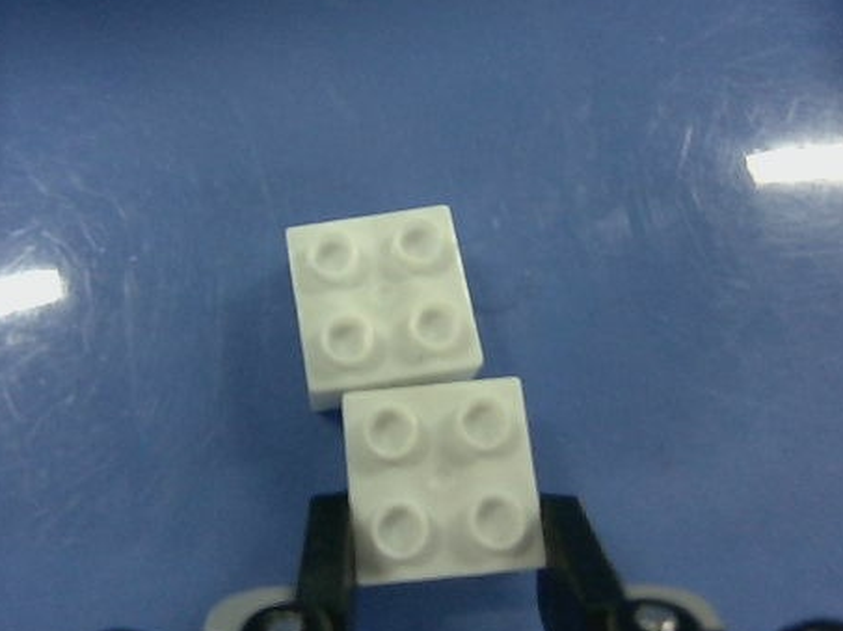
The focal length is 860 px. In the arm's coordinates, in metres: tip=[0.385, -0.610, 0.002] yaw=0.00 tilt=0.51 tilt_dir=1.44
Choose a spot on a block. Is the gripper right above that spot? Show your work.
Block: pixel (441, 469)
Going straight down, the gripper lands at: (447, 555)
Error right in the image ≈ -0.004 m
Error up in the image ≈ 0.012 m
Image right, in the arm's axes = (cos(yaw), sin(yaw)) = (cos(0.00), sin(0.00)) = (1.000, 0.000)
Image up, in the arm's axes = (-sin(yaw), cos(yaw)) = (0.000, 1.000)
Move = error right · image right + error up · image up = -0.004 · (1.000, 0.000) + 0.012 · (0.000, 1.000) = (-0.004, 0.012) m
Target = tip + move = (0.385, -0.610) + (-0.004, 0.012) = (0.381, -0.598) m
Length of the move = √((-0.004)² + 0.012²) = 0.013 m
Lined up (within 0.02 m)? 0.013 < 0.02, so yes
